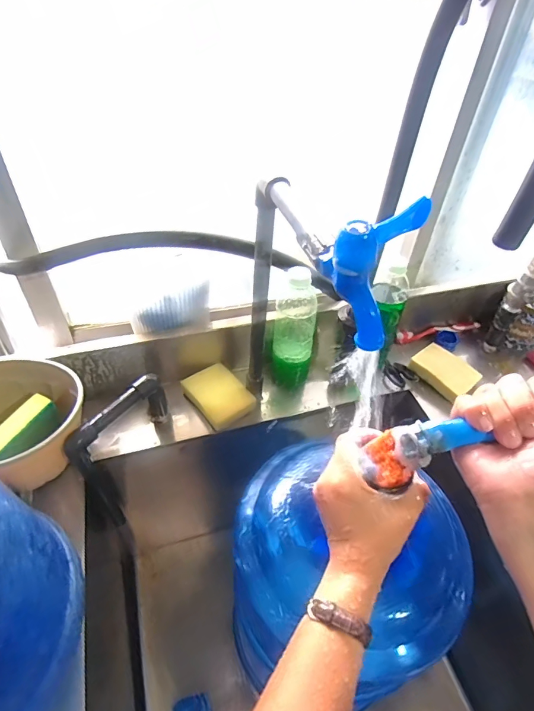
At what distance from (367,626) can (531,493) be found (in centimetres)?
16.4

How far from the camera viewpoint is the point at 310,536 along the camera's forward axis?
41.3 cm

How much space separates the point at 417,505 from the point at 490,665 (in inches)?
22.39

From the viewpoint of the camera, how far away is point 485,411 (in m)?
0.311

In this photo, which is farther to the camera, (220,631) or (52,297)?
(220,631)

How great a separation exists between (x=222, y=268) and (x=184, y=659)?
27.42 inches

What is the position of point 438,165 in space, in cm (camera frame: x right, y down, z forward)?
(26.9, -29.9, 65.1)

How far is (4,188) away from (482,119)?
2.267 ft

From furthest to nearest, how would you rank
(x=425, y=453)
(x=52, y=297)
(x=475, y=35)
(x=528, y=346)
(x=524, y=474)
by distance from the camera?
(x=528, y=346) → (x=52, y=297) → (x=475, y=35) → (x=425, y=453) → (x=524, y=474)

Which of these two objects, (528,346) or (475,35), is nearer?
(475,35)

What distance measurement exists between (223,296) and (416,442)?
1.702 ft

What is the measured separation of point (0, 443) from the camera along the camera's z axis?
514 millimetres

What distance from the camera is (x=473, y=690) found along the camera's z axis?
0.684m

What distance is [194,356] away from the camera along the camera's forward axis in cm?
68.1

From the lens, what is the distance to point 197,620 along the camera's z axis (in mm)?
763

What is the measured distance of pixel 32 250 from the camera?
1.944 feet

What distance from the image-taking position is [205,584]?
2.637 ft

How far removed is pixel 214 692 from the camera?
2.295ft

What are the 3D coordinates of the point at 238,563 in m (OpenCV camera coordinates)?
(-0.029, 0.216, 0.430)

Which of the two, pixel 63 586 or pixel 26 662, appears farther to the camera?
pixel 63 586

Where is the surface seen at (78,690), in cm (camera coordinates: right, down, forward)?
(-18.2, 32.2, 39.8)

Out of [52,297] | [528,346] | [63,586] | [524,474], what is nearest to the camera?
[524,474]

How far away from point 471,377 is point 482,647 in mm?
455
